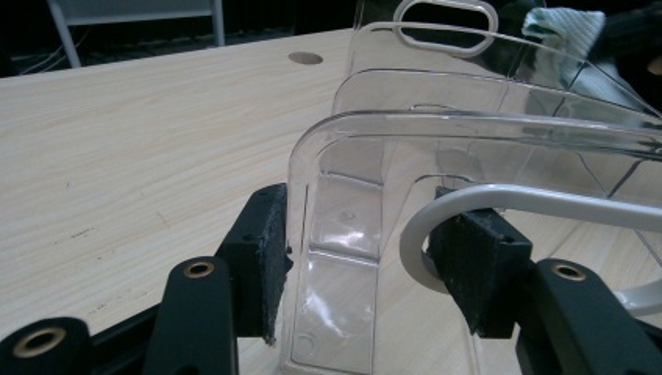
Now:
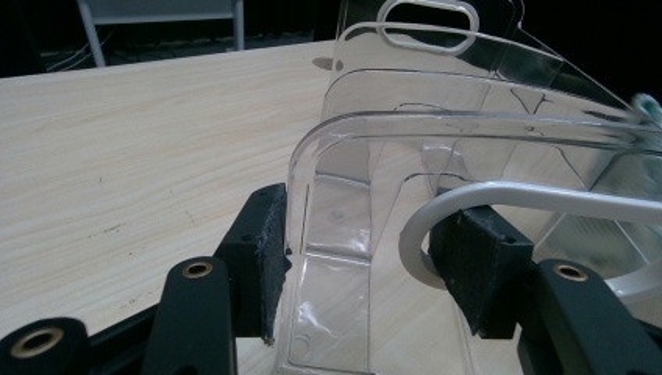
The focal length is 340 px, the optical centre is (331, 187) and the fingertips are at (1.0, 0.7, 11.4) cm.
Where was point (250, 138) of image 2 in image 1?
[224, 136]
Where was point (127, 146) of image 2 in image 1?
[97, 148]
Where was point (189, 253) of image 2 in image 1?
[161, 255]
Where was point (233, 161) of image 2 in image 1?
[206, 160]
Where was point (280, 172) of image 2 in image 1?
[253, 170]
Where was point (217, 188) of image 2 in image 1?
[190, 188]
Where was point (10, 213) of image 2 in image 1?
out of view
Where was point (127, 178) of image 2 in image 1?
[96, 182]
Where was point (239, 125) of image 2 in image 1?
[213, 124]
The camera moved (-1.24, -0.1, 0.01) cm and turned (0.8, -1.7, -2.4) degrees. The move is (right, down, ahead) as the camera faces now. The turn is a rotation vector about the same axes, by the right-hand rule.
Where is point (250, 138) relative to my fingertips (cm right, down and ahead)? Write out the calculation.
Match in image 1: (224, 136)
Lens distortion: small
With the camera's turn undone = (224, 136) rotated by (-0.8, 1.7, 2.4) degrees = (237, 137)
Disparity in x = 237 - 250 = -13 px
Pixels from centre = 237 - 331 = -94 px
Depth = (focal length * move right - pixels from centre * move ahead) / disparity = (340 * (-1.24) - (-94) * 0.01) / (-13) = (-421.6 - (-0.94)) / (-13) = -420.66 / (-13) = 32.4 cm
Right of the camera = (x - centre x) * depth / focal length = (250 - 331) * 32.4 / 340 = -7.7 cm
Down from the camera = (y - centre y) * depth / focal length = (138 - 187) * 32.4 / 340 = -4.7 cm
From the fingertips = (right, down, depth) - fingertips = (-7.7, -4.7, 32.4) - (1.0, 0.7, 11.4) = (-8.7, -5.4, 21.0) cm
Between the fingers? no
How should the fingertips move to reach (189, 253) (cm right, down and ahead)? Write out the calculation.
Match in image 1: (161, 255)
Lens distortion: small
With the camera's turn undone = (161, 255) rotated by (-0.8, 1.7, 2.4) degrees = (170, 252)
Disparity in x = 170 - 189 = -19 px
Pixels from centre = 170 - 331 = -161 px
Depth = (focal length * move right - pixels from centre * move ahead) / disparity = (340 * (-1.24) - (-161) * 0.01) / (-19) = (-421.6 - (-1.61)) / (-19) = -419.99 / (-19) = 22.1 cm
Right of the camera = (x - centre x) * depth / focal length = (189 - 331) * 22.1 / 340 = -9.2 cm
Down from the camera = (y - centre y) * depth / focal length = (253 - 187) * 22.1 / 340 = 4.3 cm
From the fingertips = (right, down, depth) - fingertips = (-9.2, 4.3, 22.1) - (1.0, 0.7, 11.4) = (-10.2, 3.6, 10.7) cm
Between the fingers? no
